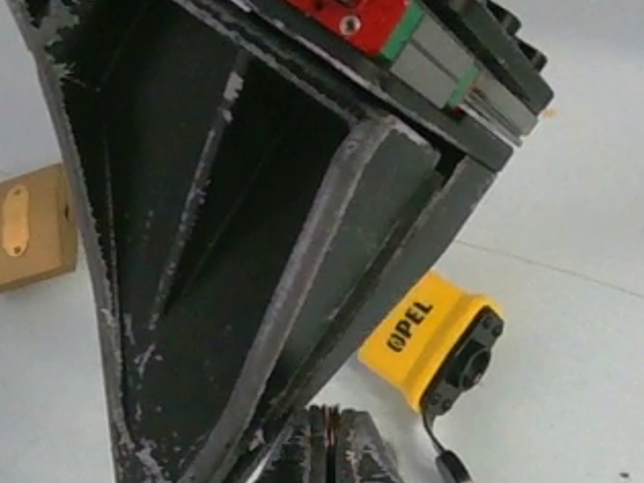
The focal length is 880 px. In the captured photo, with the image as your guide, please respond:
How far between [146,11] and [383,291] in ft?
0.192

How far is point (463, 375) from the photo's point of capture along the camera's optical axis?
12.60 inches

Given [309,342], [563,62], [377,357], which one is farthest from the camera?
[563,62]

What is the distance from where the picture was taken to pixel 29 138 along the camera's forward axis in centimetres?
46.5

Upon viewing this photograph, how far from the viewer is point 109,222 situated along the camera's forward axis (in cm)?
14.7

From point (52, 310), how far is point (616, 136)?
264 mm

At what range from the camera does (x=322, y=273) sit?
0.121 meters

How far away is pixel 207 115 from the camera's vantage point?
0.452 ft

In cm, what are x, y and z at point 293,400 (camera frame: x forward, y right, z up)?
(13.8, -0.4, -2.5)

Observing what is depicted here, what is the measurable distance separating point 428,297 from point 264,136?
0.207 meters

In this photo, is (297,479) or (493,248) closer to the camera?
(297,479)

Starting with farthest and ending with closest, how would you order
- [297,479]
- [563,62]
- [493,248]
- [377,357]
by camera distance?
[563,62] > [493,248] > [377,357] > [297,479]

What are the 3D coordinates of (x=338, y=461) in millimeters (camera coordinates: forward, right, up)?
(116, 2, -29)

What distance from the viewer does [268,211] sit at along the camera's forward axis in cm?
13.3

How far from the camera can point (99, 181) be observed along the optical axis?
0.482 ft

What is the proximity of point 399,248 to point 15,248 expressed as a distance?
0.322 m

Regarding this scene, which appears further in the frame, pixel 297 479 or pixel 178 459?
pixel 178 459

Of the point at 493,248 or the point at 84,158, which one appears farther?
the point at 493,248

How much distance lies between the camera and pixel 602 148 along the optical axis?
1.185 feet

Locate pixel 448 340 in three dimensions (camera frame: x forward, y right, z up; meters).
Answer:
(0.316, 0.046, -0.036)

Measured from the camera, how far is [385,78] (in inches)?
4.19

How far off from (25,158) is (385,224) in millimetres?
372
